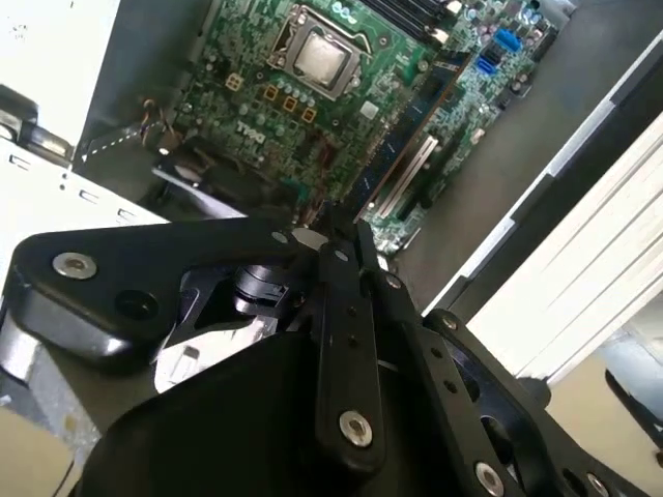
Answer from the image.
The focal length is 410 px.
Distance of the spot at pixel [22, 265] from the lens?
6.4 centimeters
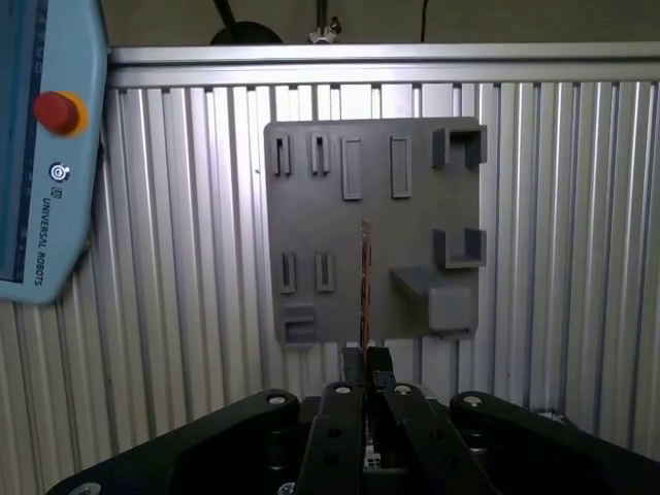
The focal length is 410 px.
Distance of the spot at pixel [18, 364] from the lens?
40.5 centimeters
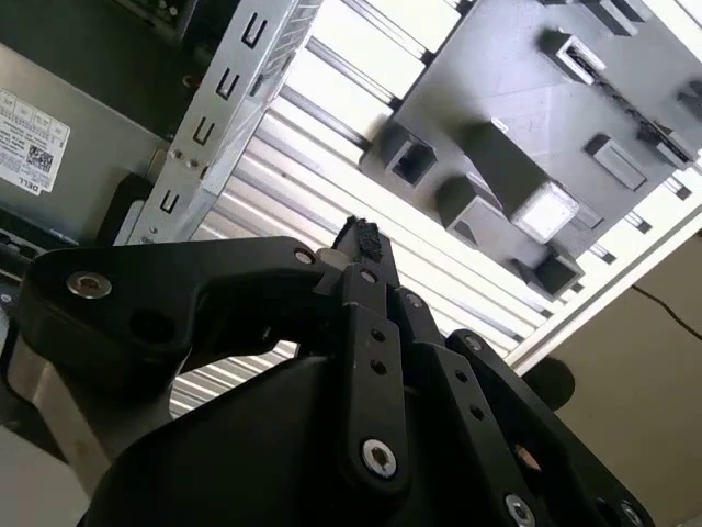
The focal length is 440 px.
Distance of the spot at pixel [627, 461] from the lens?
194.2 centimeters
